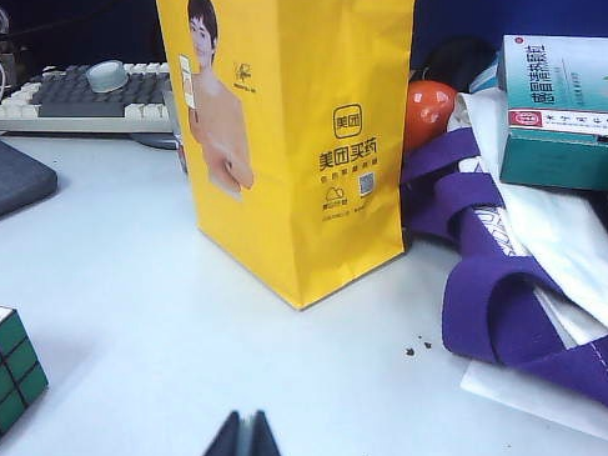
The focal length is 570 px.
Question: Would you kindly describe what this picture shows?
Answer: A yellow paper bag with Chinese writing stands on a pale desk, with a keyboard behind it, part of a puzzle cube at the left, and a green box and purple straps at the right.

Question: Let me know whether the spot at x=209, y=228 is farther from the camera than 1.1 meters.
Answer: no

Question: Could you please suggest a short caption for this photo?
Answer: Paper bag on a cluttered desk

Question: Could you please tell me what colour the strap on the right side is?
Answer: Purple

